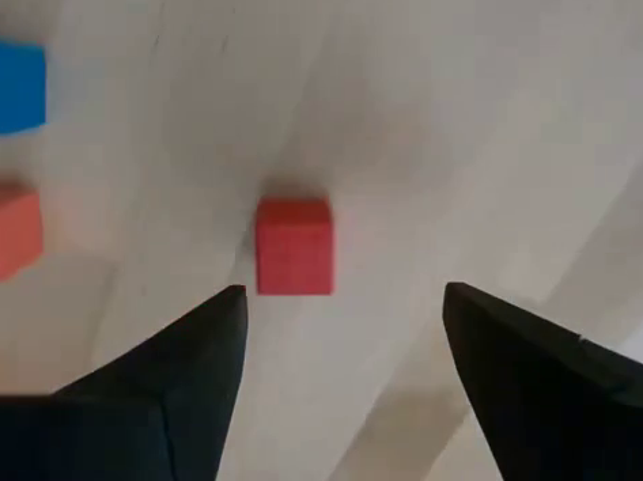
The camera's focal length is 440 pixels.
Am I, at my fingertips, closer than 2.4 centimeters to the red cube?
Answer:
no
